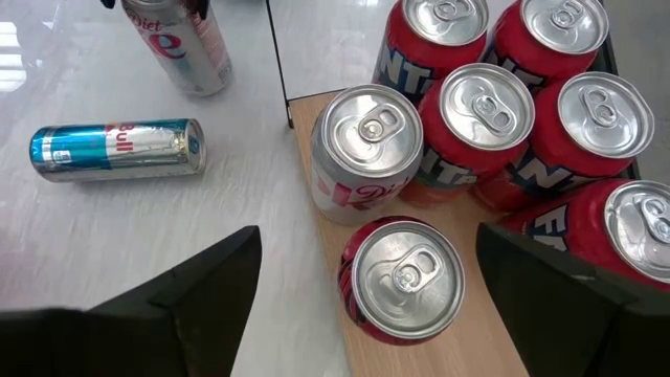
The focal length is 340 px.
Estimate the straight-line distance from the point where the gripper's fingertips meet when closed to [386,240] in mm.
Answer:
59

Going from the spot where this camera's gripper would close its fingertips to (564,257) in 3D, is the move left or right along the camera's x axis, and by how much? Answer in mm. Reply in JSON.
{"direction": "right", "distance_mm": 48}

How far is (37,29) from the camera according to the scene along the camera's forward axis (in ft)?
1.25

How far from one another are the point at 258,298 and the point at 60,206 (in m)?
0.21

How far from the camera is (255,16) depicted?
15.78 inches

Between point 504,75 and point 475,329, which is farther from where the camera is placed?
point 475,329

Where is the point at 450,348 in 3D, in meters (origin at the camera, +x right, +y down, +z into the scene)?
(0.093, 0.126, 0.266)

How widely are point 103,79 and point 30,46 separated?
94mm

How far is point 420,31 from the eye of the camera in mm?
200

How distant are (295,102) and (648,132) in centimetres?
25.3

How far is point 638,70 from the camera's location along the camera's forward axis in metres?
0.40

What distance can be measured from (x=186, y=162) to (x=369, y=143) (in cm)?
19.4

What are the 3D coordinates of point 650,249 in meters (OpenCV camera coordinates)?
(0.159, 0.031, 0.167)

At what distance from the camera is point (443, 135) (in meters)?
0.19

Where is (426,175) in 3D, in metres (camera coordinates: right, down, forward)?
(0.062, -0.009, 0.224)

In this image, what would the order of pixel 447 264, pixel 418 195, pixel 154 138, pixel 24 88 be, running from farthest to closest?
pixel 24 88 → pixel 154 138 → pixel 418 195 → pixel 447 264

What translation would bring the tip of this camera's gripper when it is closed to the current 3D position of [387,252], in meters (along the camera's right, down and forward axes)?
(0.016, 0.013, 0.054)

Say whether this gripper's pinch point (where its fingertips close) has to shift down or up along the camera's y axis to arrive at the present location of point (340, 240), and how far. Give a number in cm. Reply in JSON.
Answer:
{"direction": "down", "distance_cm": 2.5}

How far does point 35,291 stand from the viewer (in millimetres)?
304

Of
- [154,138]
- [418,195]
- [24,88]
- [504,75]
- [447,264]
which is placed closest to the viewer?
[447,264]

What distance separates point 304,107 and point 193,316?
273mm

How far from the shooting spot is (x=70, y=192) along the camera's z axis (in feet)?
1.09

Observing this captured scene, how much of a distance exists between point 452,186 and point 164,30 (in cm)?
25.3

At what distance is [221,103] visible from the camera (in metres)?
0.37

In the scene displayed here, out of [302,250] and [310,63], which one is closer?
[302,250]

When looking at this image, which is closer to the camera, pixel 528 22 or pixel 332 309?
pixel 528 22

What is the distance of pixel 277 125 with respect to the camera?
0.36m
